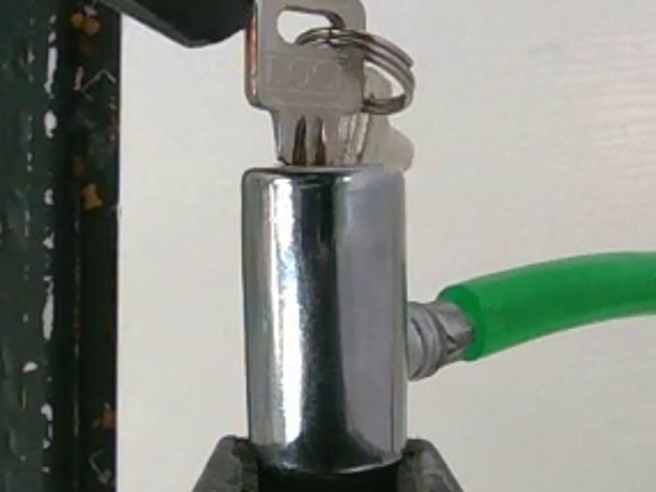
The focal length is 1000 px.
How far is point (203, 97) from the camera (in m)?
0.37
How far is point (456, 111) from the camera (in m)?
0.36
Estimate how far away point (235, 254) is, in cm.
35.1
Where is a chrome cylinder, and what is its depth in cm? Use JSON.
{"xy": [318, 210], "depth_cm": 12.0}
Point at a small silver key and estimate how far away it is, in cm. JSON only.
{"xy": [304, 79], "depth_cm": 12.9}
